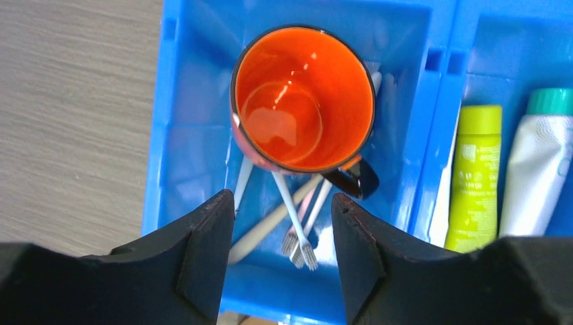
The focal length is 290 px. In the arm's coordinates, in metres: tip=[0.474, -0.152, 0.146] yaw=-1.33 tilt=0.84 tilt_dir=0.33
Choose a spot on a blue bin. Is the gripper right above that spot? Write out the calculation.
Blue bin: at (510, 47)
Spot straight below the gripper: (296, 178)
Offset right in the image ≈ 0.157 m
Offset up in the image ≈ 0.098 m
Image right, in the arm's axes = (cos(yaw), sin(yaw)) = (cos(-1.33), sin(-1.33)) = (0.238, -0.971)
Image up, in the arm's axes = (-sin(yaw), cos(yaw)) = (0.971, 0.238)
Move = offset right · image right + offset up · image up = 0.157 · (0.238, -0.971) + 0.098 · (0.971, 0.238) = (0.133, -0.129) m
Target = tip + move = (0.474, -0.152) + (0.133, -0.129) = (0.607, -0.281) m
Length of the move = √(0.133² + (-0.129)²) = 0.185 m
Lined up (within 0.02 m)? 0.185 ≥ 0.02, so no
